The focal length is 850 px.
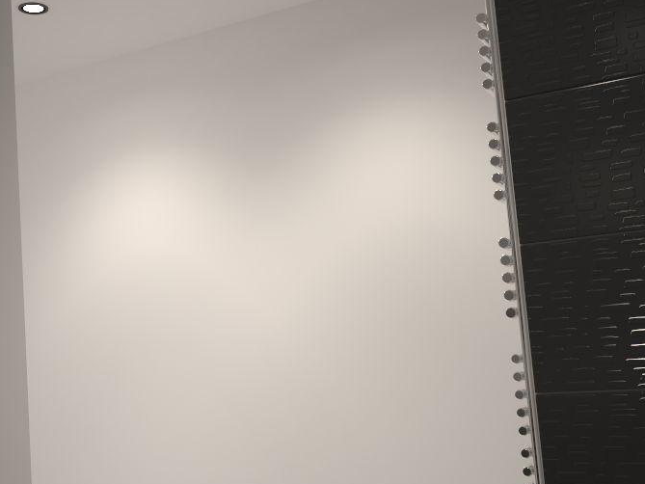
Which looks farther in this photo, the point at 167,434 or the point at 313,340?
the point at 167,434

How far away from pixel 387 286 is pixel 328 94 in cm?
75

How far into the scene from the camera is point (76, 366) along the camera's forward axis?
3.61m

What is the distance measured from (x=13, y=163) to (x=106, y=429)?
5.78ft

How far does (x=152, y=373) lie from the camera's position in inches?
135

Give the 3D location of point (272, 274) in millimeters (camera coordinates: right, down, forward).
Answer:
(-190, 122, 3228)

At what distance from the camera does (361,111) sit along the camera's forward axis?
3.12 metres

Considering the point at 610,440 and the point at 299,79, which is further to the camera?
the point at 299,79

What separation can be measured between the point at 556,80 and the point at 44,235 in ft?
8.88

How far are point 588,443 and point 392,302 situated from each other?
1.48 metres

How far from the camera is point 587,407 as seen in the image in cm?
156

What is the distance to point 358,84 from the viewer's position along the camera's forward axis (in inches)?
123

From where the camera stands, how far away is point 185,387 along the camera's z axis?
336 centimetres

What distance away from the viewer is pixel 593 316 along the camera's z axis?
1571 mm

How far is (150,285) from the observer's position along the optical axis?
3472 millimetres

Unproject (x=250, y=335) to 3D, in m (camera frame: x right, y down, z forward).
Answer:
(-0.28, 0.36, 3.25)

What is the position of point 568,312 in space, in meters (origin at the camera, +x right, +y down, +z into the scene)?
(0.45, 0.13, 1.59)

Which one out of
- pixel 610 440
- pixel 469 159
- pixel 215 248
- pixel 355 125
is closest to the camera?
pixel 610 440

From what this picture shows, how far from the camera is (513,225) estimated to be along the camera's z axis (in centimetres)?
171

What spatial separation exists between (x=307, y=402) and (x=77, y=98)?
1.69 m

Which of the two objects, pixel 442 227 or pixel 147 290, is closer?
pixel 442 227

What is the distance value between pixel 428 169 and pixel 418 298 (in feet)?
1.47

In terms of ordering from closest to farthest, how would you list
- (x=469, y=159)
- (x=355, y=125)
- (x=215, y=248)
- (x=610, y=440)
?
(x=610, y=440)
(x=469, y=159)
(x=355, y=125)
(x=215, y=248)
